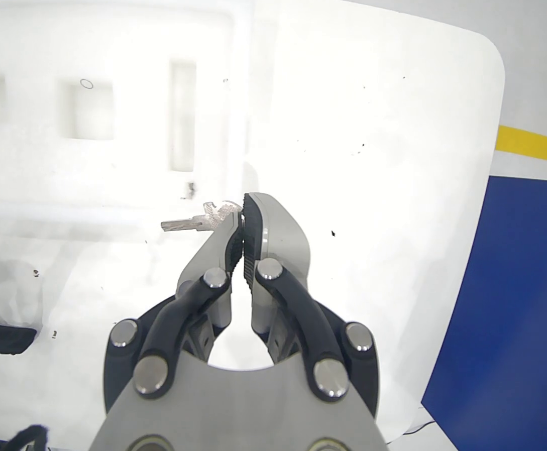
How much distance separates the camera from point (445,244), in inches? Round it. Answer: 13
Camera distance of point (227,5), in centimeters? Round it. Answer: 19
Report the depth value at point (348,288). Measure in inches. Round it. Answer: 12
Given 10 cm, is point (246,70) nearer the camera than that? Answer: no
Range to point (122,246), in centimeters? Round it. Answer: 25
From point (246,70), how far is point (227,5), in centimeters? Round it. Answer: 6
